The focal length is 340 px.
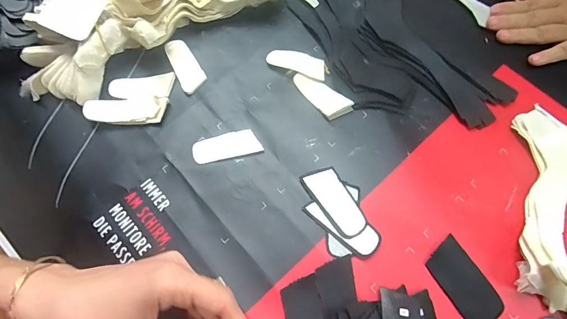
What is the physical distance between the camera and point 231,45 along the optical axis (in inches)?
15.59

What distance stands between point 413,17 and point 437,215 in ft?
0.71

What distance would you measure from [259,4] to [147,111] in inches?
7.15

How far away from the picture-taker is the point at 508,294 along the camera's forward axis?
29.8 cm

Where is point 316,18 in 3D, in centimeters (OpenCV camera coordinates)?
(3.8, -16.4, 40.0)

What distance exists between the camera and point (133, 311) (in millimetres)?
214

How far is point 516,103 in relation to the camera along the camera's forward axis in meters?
0.36

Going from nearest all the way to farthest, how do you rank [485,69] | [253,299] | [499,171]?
[253,299]
[499,171]
[485,69]

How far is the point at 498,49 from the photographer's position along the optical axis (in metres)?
0.38

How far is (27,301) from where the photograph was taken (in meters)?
0.22

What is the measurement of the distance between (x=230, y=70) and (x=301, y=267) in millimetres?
224

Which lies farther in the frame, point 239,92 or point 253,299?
point 239,92

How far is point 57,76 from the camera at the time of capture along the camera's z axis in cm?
36.3

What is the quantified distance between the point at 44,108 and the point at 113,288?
0.859 ft

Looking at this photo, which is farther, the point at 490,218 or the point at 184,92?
the point at 184,92

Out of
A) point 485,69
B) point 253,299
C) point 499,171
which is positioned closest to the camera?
point 253,299

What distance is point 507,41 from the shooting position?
0.38m

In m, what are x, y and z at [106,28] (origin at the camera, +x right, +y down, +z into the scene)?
(-0.184, -0.136, 0.357)

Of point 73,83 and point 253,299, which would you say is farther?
point 73,83

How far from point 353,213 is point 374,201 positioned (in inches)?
0.93

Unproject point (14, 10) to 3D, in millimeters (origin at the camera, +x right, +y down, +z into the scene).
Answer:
(-292, -162, 374)

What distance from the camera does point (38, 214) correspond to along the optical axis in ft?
1.22

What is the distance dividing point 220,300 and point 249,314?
0.289 feet
